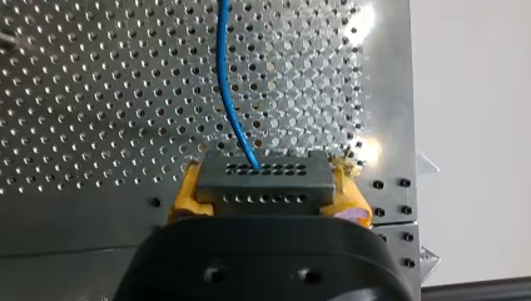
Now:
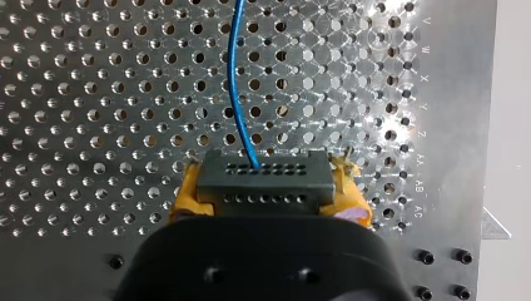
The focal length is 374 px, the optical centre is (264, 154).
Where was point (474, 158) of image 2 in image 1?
[404, 112]
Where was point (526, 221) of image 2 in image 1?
[448, 159]
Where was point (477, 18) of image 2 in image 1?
[397, 17]
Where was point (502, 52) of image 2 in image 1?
[418, 40]
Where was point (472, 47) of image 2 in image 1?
[396, 37]
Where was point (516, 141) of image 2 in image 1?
[434, 102]
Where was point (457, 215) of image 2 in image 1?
[397, 153]
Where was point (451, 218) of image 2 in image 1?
[393, 156]
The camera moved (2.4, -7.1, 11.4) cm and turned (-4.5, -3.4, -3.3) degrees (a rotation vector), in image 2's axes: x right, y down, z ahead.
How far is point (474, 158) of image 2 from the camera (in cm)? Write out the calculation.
Same point in image 1: (404, 112)
Lens distortion: small
With the camera's turn undone = (404, 112) rotated by (4.5, 3.4, 3.3) degrees = (435, 90)
Parallax in y = 90 - 158 = -68 px
Pixels from centre = 90 - 154 = -64 px
Depth = (focal length · move down - pixels from centre · move ahead) / parallax = (374 · (-7.1) - (-64) · 11.4) / (-68) = (-2655.4 - (-729.6)) / (-68) = -1925.8 / (-68) = 28.3 cm
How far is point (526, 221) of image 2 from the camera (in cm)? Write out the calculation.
Same point in image 1: (448, 159)
Lens distortion: small
With the camera's turn undone = (448, 159) rotated by (4.5, 3.4, 3.3) degrees = (477, 141)
Parallax in y = 141 - 221 = -80 px
Pixels from centre = 141 - 154 = -13 px
Depth = (focal length · move down - pixels from centre · move ahead) / parallax = (374 · (-7.1) - (-13) · 11.4) / (-80) = (-2655.4 - (-148.2)) / (-80) = -2507.2 / (-80) = 31.3 cm
